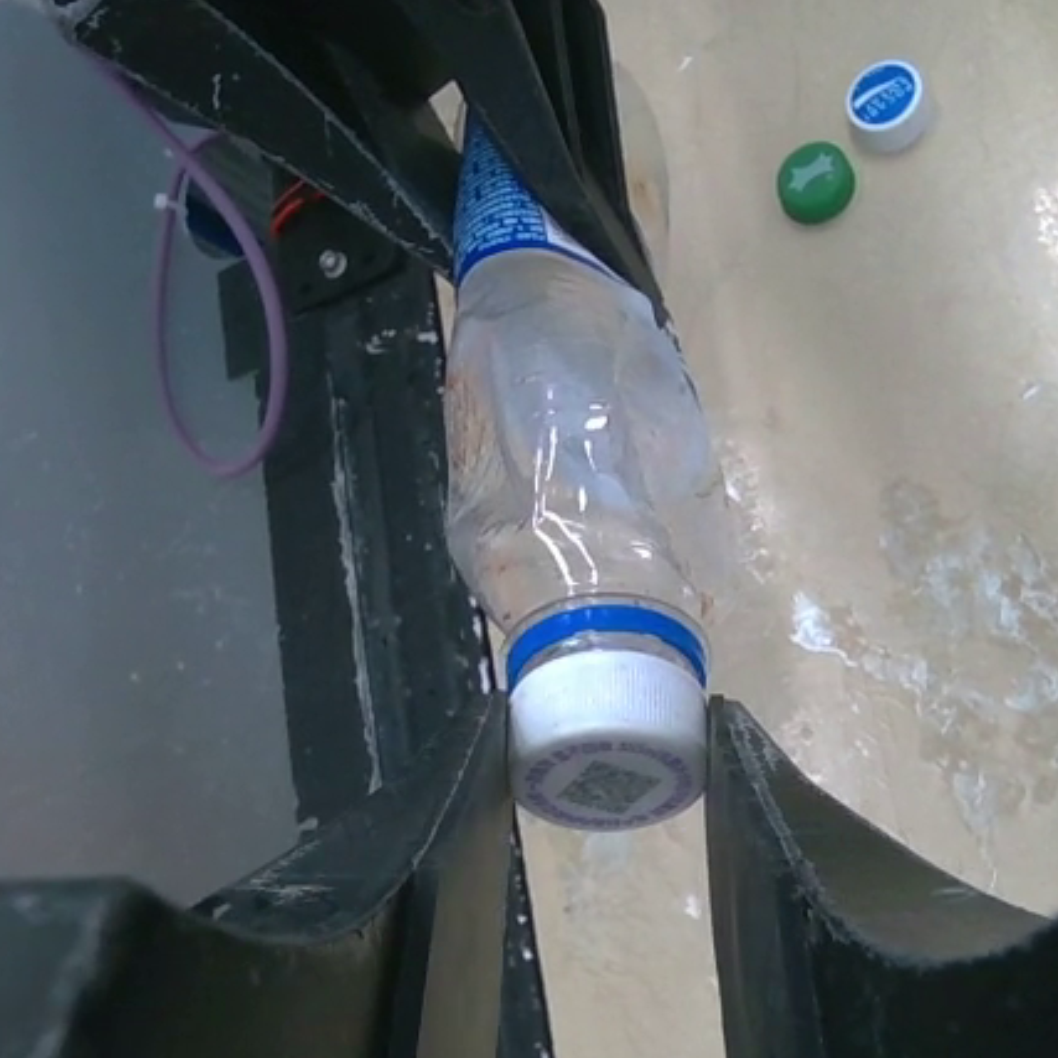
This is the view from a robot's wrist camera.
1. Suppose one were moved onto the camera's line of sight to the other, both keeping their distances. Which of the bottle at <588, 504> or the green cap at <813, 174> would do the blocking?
the bottle
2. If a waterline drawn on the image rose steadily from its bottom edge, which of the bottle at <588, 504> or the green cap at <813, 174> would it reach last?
the green cap
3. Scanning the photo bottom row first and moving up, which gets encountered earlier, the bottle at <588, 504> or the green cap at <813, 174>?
the bottle
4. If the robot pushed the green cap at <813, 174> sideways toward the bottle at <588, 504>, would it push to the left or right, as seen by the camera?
left
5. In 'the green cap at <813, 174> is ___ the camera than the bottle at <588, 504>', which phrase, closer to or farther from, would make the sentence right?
farther from
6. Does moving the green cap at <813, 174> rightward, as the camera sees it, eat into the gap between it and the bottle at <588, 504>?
no
